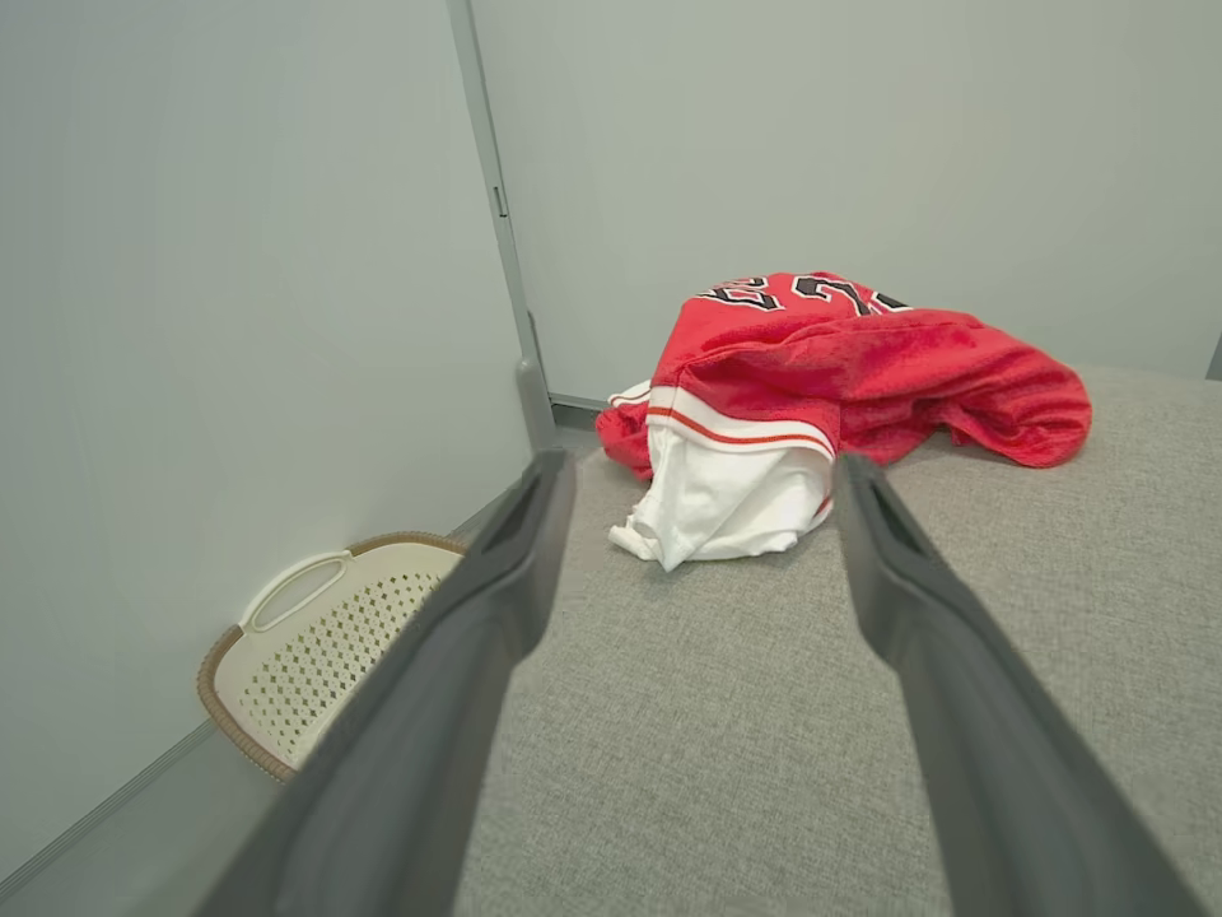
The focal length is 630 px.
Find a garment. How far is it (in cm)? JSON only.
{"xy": [838, 381], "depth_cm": 31.0}
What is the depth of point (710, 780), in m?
0.219
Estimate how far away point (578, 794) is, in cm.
22.3
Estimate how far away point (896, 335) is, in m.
0.335
